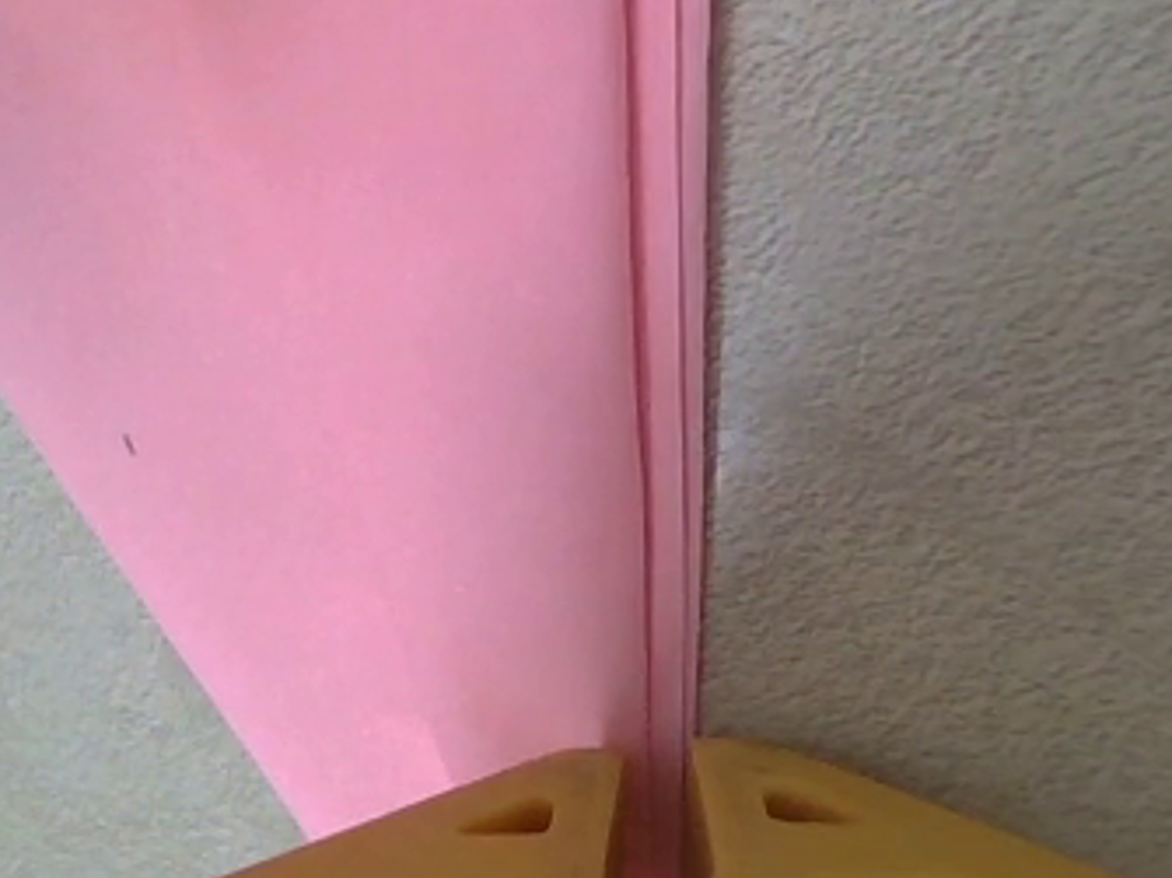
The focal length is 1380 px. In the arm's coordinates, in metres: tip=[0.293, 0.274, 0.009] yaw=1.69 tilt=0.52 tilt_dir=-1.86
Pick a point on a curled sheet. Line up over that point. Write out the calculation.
Curled sheet: at (288, 173)
Going straight down, the gripper lands at: (666, 803)
Error right in the image ~ -0.026 m
Error up in the image ~ 0.041 m
Image right, in the arm's axes = (cos(yaw), sin(yaw)) = (cos(1.69), sin(1.69)) = (-0.119, 0.993)
Image up, in the arm's axes = (-sin(yaw), cos(yaw)) = (-0.993, -0.119)
Move = error right * image right + error up * image up = -0.026 * (-0.119, 0.993) + 0.041 * (-0.993, -0.119) = (-0.038, -0.031) m
Target = tip + move = (0.293, 0.274) + (-0.038, -0.031) = (0.255, 0.243) m
Distance to move = sqrt((-0.038)**2 + (-0.031)**2) = 0.049 m
Lined up already (within 0.02 m)? 0.049 >= 0.02, so no
